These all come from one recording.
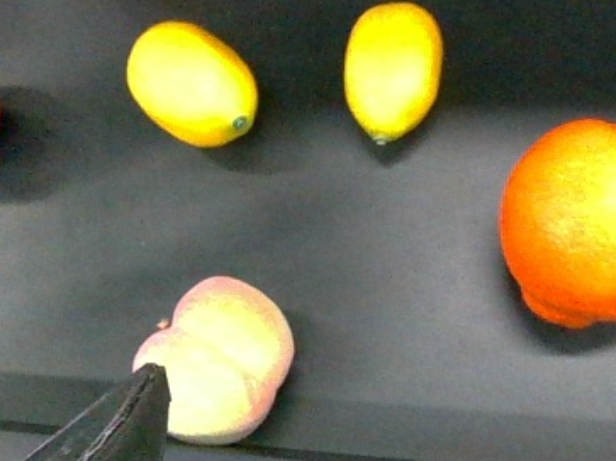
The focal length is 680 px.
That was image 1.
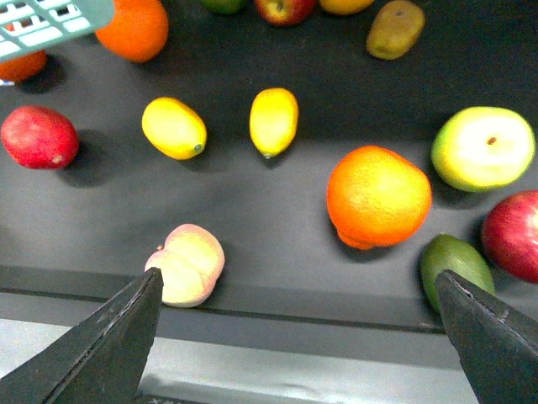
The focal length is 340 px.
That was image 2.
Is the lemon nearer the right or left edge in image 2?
Left.
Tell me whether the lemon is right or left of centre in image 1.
Left.
